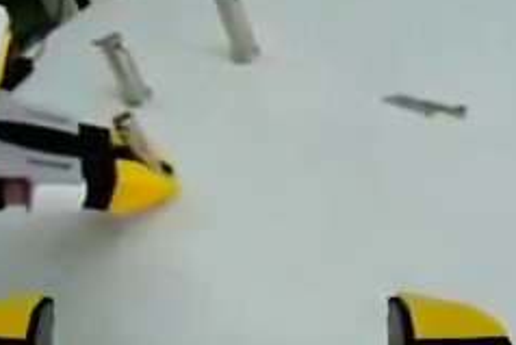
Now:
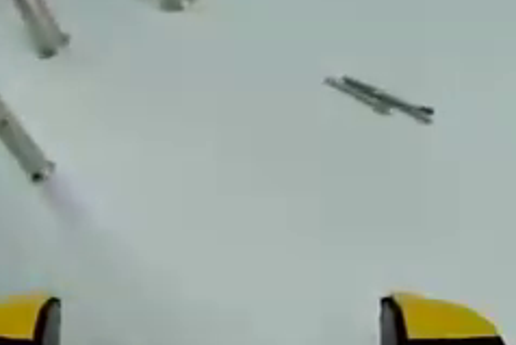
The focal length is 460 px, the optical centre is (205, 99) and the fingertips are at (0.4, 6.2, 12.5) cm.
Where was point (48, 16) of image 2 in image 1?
[135, 71]
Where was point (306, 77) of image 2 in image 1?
[368, 100]
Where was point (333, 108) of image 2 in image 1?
[390, 124]
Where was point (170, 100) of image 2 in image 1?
[263, 129]
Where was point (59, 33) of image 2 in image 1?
[144, 87]
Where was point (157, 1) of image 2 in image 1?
[228, 56]
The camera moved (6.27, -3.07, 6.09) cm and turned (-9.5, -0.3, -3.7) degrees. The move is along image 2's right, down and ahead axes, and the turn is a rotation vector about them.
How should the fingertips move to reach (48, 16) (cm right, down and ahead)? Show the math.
Same point in image 1: (135, 71)
Lens distortion: too large to triangulate
Depth by eye ~ 32.4 cm
Right of the camera ~ -11.7 cm
Down from the camera ~ -6.2 cm
From the fingertips = (right, down, depth) - fingertips = (-11.7, -6.2, 32.4) - (0.4, 6.2, 12.5) = (-12.1, -12.4, 19.9) cm
Would closing now pinch that exact spot? no
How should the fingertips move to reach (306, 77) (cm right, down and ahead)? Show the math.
Same point in image 1: (368, 100)
Lens distortion: too large to triangulate
Depth by eye ~ 23.7 cm
Right of the camera = (x - centre x) * depth / focal length = (306 - 205) * 23.7 / 460 = 5.2 cm
Down from the camera = (y - centre y) * depth / focal length = (77 - 99) * 23.7 / 460 = -1.1 cm
From the fingertips = (right, down, depth) - fingertips = (5.2, -1.1, 23.7) - (0.4, 6.2, 12.5) = (4.8, -7.3, 11.2) cm
Would closing now pinch that exact spot? no
